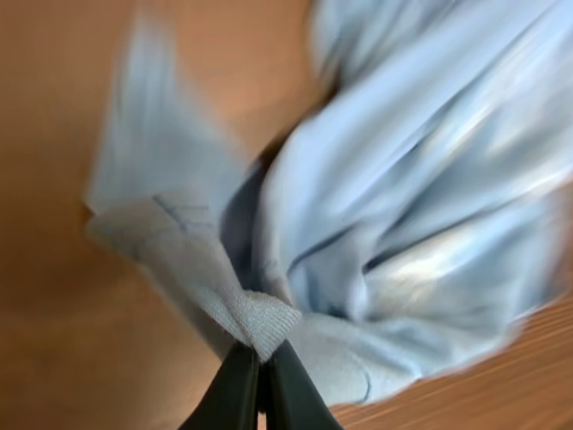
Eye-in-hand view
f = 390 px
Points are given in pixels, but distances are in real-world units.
d(the spot at <447, 215>, the spot at <96, 282>): 19.5 cm.
the spot at <560, 227> vs the spot at <96, 282> nearer: The spot at <96, 282>.
front-most of the spot at <168, 173>, the spot at <447, 215>: The spot at <168, 173>.
the spot at <310, 278> depth (from camera): 21.7 cm.
range to the spot at <288, 178>: 20.3 cm.
